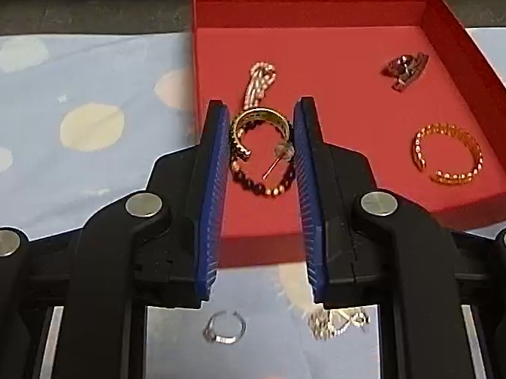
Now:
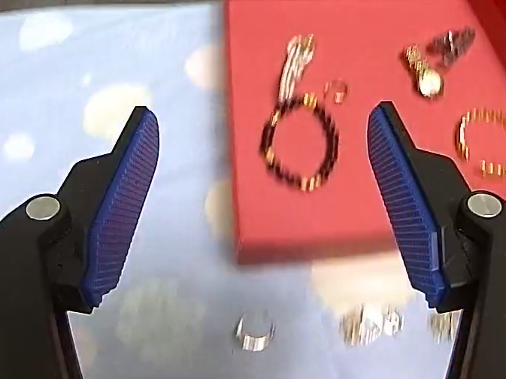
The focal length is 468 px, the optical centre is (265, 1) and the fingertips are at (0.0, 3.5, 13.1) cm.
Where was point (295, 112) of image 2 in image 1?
[259, 127]
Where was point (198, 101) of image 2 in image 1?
[167, 117]
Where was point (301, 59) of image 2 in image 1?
[264, 81]
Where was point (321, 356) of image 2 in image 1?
[292, 350]
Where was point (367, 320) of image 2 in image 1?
[335, 316]
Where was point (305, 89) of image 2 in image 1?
[268, 106]
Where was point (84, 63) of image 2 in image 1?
[60, 83]
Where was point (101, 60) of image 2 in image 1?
[76, 81]
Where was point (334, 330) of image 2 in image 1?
[303, 325]
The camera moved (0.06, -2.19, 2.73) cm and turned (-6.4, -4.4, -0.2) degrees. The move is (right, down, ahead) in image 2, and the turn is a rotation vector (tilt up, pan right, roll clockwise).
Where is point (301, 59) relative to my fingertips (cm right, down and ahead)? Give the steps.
Same point in image 1: (264, 81)
Lens distortion: small
Corrected for the turn = (264, 81) rotated by (6.4, 4.4, 0.2) degrees = (300, 28)
Disparity in y = 28 - 59 = -31 px
Pixels from centre = 28 - 1 = 27 px
Depth = (focal length * move down - pixels from centre * move ahead) / disparity = (468 * (-2.19) - 27 * 2.73) / (-31) = (-1024.92 - 73.71) / (-31) = -1098.63 / (-31) = 35.4 cm
Right of the camera = (x - centre x) * depth / focal length = (301 - 265) * 35.4 / 468 = 2.7 cm
Down from the camera = (y - centre y) * depth / focal length = (59 - 1) * 35.4 / 468 = 4.4 cm
From the fingertips = (right, down, depth) - fingertips = (2.7, 4.4, 35.4) - (0.0, 3.5, 13.1) = (2.7, 0.9, 22.3) cm
Is that point where the fingertips would close? no
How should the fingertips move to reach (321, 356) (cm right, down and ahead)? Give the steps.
Same point in image 1: (292, 350)
Lens distortion: too large to triangulate
Estimated depth: about 19.8 cm
Right of the camera: about 3.1 cm
Down from the camera: about 19.2 cm
From the fingertips = (right, down, depth) - fingertips = (3.1, 19.2, 19.8) - (0.0, 3.5, 13.1) = (3.1, 15.7, 6.7) cm
Is that point where the fingertips would close? no
